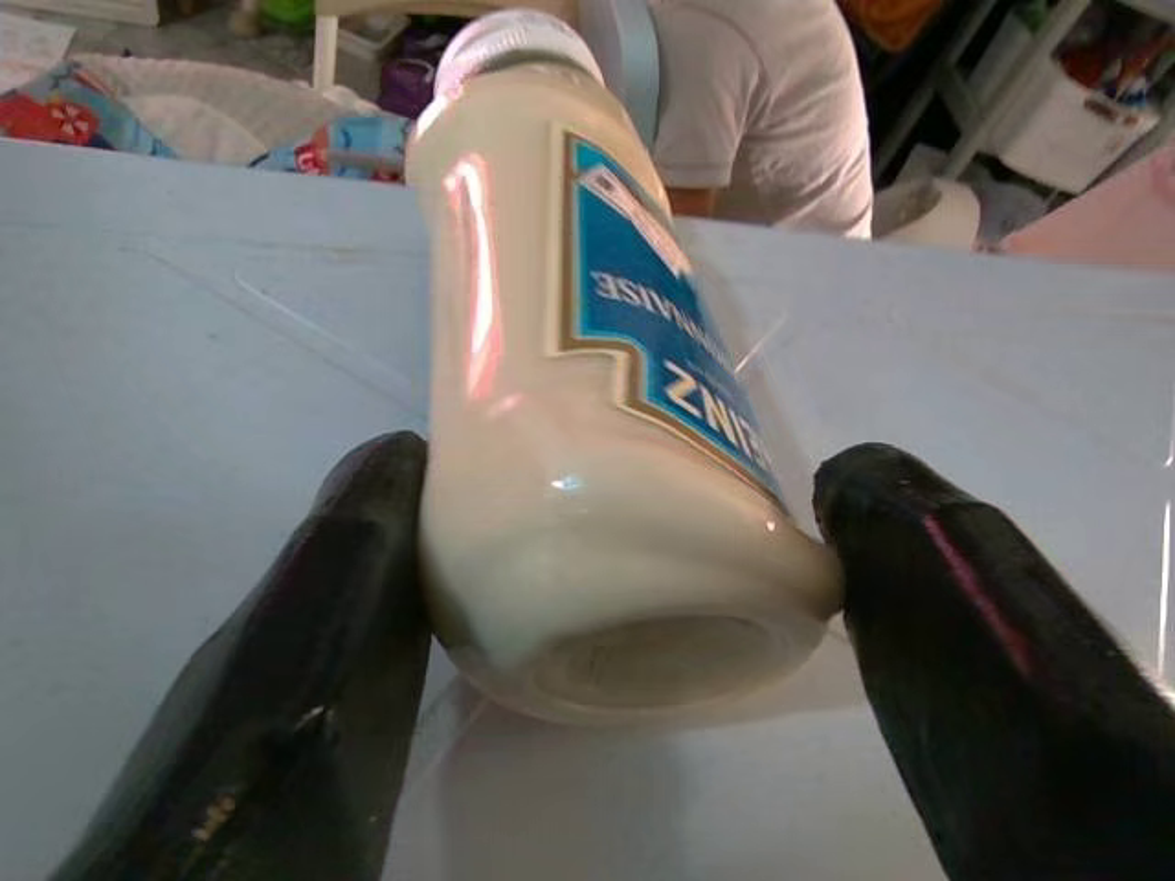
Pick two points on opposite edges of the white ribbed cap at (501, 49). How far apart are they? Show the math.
Real size ≈ 2.9 cm
Edges: (444, 54), (587, 44)
Size in the image = √((587 - 444)² + (54 - 44)²) = 143 px
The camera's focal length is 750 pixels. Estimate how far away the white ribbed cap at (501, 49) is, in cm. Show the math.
Depth = focal length × real size / size in the image = 750 × 2.9 / 143 = 15.2 cm
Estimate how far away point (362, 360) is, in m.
0.13
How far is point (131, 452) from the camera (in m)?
0.11
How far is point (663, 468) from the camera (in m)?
0.07
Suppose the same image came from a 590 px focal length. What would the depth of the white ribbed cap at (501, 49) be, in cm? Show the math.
Depth = focal length × real size / size in the image = 590 × 2.9 / 143 = 12.0 cm
